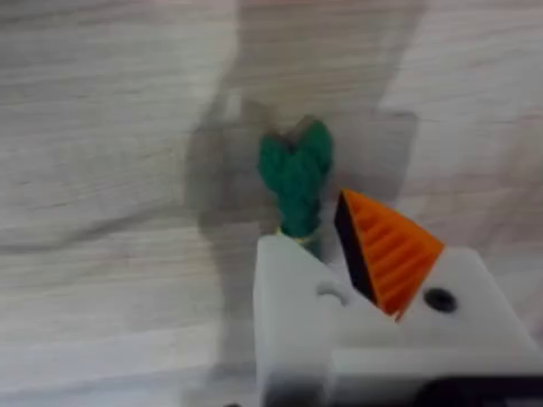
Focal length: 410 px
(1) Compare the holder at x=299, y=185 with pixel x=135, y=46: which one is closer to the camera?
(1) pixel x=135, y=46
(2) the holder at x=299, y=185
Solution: 1
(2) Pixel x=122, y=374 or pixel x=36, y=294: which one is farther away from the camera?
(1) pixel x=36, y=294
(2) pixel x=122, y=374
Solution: 2
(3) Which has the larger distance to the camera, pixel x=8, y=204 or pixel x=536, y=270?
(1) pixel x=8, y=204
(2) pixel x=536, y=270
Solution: 2
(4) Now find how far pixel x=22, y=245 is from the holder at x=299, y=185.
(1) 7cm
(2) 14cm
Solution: 2
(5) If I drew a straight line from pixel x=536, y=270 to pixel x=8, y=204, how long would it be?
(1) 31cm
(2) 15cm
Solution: 1
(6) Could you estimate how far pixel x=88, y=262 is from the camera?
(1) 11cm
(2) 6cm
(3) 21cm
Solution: 3
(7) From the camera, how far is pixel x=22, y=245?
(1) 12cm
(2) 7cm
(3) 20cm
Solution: 3
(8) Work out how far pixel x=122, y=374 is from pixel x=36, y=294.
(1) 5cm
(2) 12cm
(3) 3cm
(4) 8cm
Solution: 4
